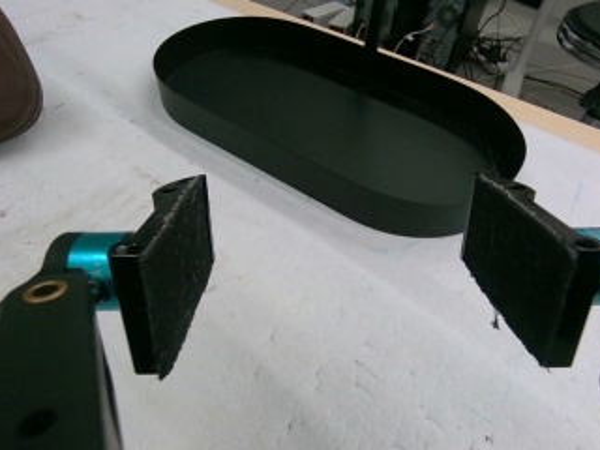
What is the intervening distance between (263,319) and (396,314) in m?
0.070

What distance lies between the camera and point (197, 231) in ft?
0.346

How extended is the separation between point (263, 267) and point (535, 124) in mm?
294

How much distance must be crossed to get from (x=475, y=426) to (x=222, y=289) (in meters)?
0.137

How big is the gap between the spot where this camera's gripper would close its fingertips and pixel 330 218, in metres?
0.146

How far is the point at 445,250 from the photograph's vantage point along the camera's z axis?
0.244 meters

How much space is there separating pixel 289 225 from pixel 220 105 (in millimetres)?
142

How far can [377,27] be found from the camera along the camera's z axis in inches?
12.56

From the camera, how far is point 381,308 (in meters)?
0.216

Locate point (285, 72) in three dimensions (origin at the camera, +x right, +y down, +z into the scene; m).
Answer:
(-0.013, -0.141, 0.375)

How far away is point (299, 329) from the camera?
206 millimetres

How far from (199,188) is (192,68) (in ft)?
0.979

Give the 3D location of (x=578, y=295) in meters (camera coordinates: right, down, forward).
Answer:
(0.051, 0.013, 0.074)

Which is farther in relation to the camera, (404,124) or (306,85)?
(306,85)

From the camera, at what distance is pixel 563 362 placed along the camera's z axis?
80mm

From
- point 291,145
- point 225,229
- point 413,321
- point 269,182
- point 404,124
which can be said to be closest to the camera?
point 413,321

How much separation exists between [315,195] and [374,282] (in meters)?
0.070

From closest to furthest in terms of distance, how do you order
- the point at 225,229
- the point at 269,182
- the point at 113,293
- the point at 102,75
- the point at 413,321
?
the point at 113,293 < the point at 413,321 < the point at 225,229 < the point at 269,182 < the point at 102,75

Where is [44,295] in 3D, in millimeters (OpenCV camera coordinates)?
(-44, 12, 70)

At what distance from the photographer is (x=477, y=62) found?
1.771 m

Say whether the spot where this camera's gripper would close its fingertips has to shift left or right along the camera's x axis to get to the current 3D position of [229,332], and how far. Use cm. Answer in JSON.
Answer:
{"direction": "left", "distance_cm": 4.5}

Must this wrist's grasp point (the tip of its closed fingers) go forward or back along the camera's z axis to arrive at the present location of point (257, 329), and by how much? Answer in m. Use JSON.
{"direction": "forward", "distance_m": 0.092}

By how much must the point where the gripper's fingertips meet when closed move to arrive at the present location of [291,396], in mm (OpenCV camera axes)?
(-14, 71, 71)

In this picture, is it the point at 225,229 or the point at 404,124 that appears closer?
the point at 225,229

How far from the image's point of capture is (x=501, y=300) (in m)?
0.095

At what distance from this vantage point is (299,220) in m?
0.254

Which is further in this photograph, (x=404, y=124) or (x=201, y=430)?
(x=404, y=124)
